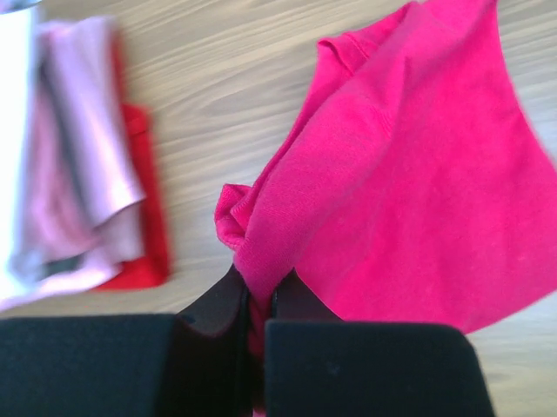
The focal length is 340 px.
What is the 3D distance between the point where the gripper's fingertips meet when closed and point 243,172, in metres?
0.140

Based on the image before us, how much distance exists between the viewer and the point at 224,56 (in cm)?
27.3

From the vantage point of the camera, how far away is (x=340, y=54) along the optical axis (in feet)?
0.725

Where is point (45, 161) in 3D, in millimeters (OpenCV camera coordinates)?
(-152, -33, 218)

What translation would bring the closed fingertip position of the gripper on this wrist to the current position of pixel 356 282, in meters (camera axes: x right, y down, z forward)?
(0.057, 0.028, 0.080)

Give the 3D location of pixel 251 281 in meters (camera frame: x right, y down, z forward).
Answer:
(-0.008, 0.020, 0.100)

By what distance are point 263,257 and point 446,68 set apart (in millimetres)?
194

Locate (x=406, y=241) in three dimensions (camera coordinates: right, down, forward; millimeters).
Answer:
(86, 19, 233)

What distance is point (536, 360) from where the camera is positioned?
0.238 m

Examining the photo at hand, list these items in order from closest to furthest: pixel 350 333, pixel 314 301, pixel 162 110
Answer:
pixel 350 333, pixel 314 301, pixel 162 110

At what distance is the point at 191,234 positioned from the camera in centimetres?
29.3

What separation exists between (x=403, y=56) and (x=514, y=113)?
0.315 feet

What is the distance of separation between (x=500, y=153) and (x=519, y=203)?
0.035 m

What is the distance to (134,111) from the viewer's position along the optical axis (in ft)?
0.939

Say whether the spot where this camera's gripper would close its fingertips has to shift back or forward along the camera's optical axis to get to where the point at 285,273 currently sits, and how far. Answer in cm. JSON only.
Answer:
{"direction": "back", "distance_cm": 4.1}

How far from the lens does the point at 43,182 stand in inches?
8.45

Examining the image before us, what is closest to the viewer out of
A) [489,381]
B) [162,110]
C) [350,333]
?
[350,333]

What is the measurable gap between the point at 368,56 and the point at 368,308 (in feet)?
0.547

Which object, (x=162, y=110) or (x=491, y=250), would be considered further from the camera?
(x=162, y=110)

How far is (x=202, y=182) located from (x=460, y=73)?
0.677ft

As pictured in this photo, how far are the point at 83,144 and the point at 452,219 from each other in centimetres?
26.3

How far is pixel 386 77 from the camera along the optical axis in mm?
178

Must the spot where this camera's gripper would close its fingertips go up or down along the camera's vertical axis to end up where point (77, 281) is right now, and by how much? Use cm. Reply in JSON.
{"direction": "down", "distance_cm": 3.5}

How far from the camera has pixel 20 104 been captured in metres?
0.206

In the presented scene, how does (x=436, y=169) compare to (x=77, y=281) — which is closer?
(x=436, y=169)

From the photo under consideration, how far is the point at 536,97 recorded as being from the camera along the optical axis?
22.5 centimetres

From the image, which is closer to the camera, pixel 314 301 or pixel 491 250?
pixel 314 301
